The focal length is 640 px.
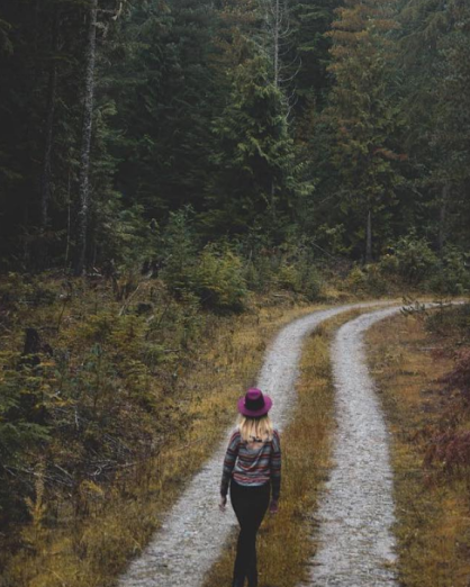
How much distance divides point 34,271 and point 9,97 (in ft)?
21.1

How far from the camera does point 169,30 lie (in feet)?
145

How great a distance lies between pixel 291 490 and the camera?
11.1 meters

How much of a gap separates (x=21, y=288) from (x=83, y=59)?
34.7ft

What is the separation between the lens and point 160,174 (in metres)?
45.3

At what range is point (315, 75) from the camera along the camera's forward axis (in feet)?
167

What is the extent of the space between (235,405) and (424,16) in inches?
1245

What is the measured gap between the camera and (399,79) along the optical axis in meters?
46.7

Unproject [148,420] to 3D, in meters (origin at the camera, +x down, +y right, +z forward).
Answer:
(2.77, -1.88, 14.94)

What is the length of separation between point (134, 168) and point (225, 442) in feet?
113

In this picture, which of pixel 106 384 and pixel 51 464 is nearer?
pixel 51 464

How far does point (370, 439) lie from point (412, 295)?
85.3 ft

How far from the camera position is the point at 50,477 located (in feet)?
36.9

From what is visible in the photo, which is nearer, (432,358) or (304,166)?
(432,358)

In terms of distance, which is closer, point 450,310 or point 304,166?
point 450,310

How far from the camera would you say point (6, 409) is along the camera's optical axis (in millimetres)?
10309

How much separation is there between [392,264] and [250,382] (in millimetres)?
25853

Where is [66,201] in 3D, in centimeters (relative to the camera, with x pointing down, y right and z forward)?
(-376, -678, 2650)

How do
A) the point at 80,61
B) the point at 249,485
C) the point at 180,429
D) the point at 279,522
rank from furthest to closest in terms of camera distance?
the point at 80,61 > the point at 180,429 > the point at 279,522 > the point at 249,485

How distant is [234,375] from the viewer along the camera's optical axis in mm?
19152

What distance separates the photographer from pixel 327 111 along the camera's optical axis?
44.3 m

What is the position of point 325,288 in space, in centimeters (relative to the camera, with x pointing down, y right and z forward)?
(-33, 529, 3736)

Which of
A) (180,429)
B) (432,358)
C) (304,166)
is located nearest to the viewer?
(180,429)
